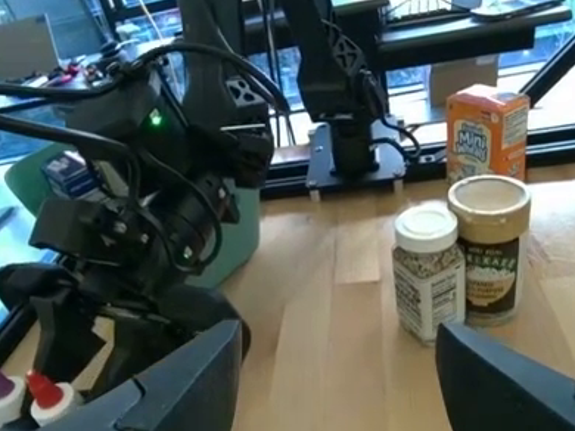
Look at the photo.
How far forward, along the gripper's axis, is the small bottle at pixel x=5, y=388 from the tips of the jaws? [inches] Return JSON.
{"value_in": 6.1}

does the gripper's pointing line pass within 2 inches of the white cap at pixel x=425, y=225
Return JSON.
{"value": false}

Is the small bottle at pixel x=5, y=388 located on the left relative to the gripper in this image? Return JSON.
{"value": true}

wrist view, how much up or down to line the jaws with the small bottle at pixel x=5, y=388? [inches] Return JSON. Count down as positive.
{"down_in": 4.8}

Camera-to-white cap at pixel x=425, y=225 range? [inches] Return JSON.
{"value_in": 13.6}

